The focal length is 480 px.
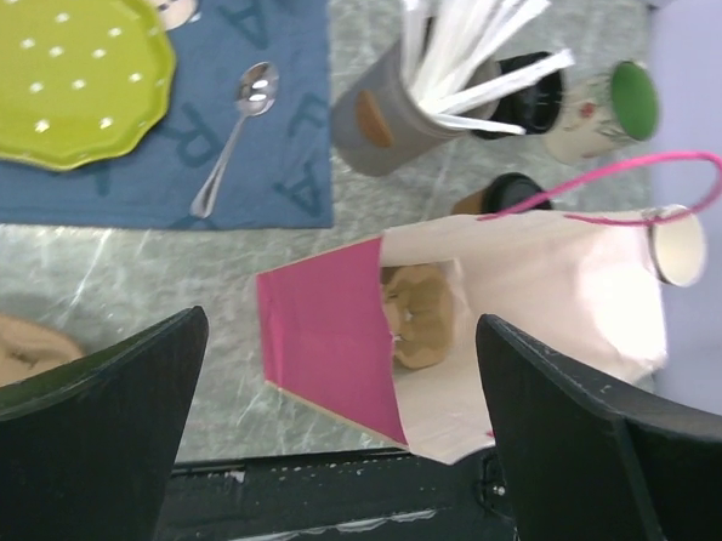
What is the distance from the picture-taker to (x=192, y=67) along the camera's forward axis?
45.8 cm

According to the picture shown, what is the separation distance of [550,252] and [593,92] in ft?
1.010

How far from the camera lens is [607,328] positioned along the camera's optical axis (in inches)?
13.98

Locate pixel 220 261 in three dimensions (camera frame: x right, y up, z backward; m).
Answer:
(-0.137, 0.009, -0.461)

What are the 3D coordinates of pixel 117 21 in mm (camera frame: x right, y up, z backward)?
(-222, 227, -425)

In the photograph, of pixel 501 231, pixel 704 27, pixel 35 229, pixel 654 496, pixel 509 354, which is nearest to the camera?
pixel 654 496

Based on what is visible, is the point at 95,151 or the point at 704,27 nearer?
the point at 95,151

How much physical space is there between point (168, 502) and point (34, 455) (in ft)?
1.365

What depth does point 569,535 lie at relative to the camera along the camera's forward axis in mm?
85

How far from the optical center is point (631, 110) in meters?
0.615

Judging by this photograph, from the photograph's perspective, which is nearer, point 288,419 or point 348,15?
point 288,419

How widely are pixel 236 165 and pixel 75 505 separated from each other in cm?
42.2

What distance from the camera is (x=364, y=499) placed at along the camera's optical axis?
50.7cm

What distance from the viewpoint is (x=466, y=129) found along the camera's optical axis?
1.343 feet

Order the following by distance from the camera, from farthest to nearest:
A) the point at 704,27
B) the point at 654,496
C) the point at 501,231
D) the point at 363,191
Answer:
the point at 704,27 → the point at 363,191 → the point at 501,231 → the point at 654,496

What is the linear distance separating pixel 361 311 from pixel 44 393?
184mm

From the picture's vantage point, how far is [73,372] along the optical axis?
0.302 ft

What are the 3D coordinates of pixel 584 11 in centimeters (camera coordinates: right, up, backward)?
(34.8, 40.4, -73.0)

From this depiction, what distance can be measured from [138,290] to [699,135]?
0.838 m

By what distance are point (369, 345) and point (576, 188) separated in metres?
0.562

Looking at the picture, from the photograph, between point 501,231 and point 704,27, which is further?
point 704,27

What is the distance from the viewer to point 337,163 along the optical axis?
525mm

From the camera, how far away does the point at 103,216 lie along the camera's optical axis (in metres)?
0.416
